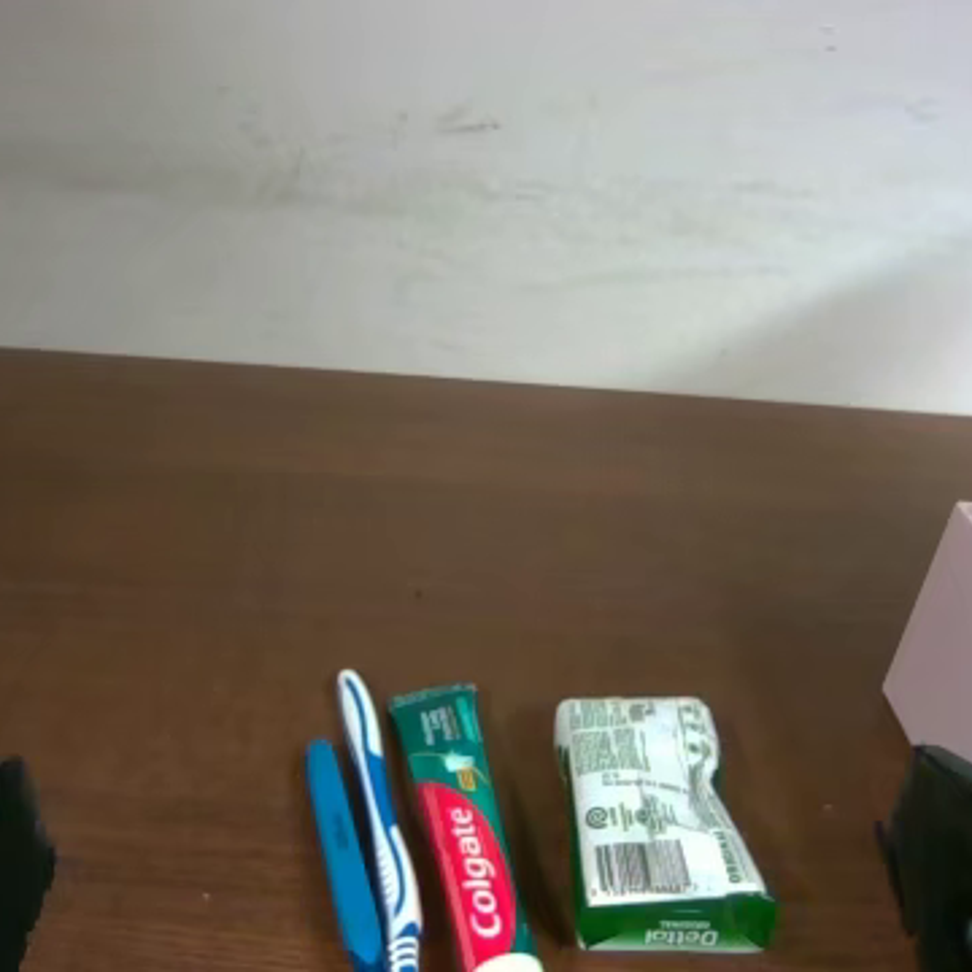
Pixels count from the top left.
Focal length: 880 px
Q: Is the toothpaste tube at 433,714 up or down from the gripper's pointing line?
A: down
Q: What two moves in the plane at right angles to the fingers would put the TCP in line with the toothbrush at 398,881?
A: 2.3 cm left and 15.0 cm down
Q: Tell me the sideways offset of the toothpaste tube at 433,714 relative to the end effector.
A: 1.6 cm left
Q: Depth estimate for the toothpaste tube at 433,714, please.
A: 32.8 cm
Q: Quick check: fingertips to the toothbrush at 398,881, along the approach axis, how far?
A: 11.4 cm
